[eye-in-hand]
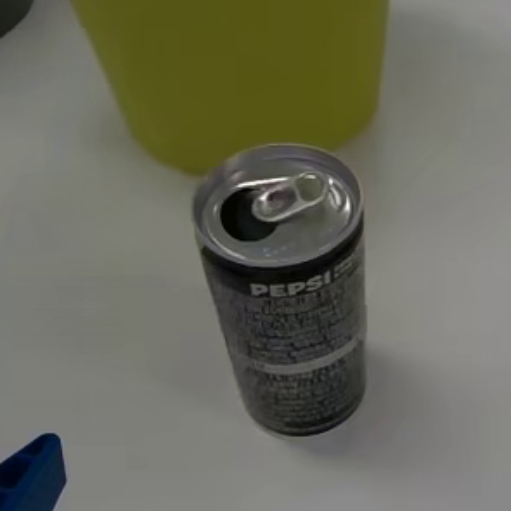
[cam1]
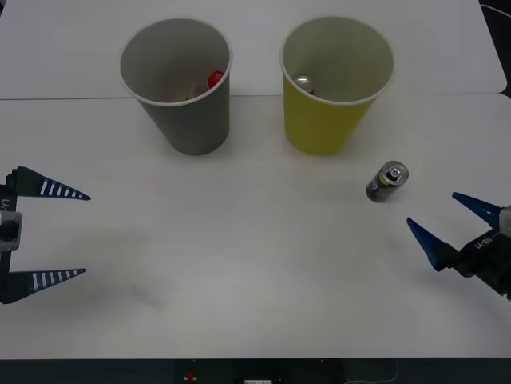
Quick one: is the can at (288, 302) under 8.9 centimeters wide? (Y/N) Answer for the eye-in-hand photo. Y.
